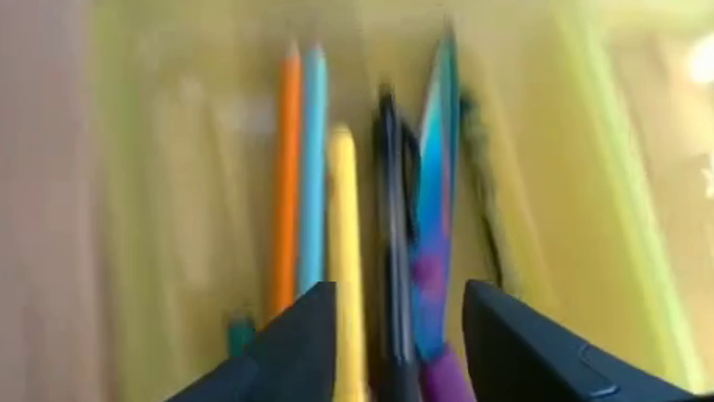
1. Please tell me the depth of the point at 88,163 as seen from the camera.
14.9 centimeters.
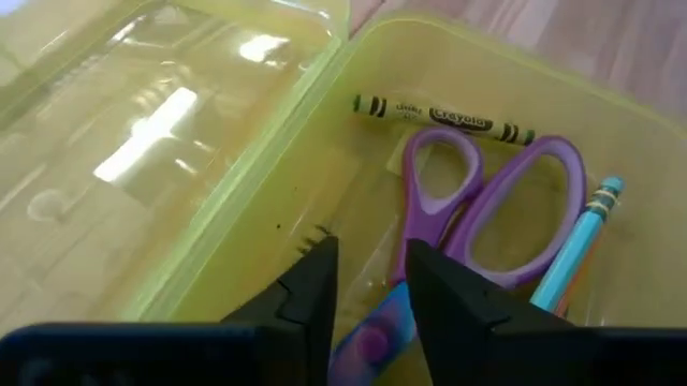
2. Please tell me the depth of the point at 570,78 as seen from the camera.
13.7 centimeters.
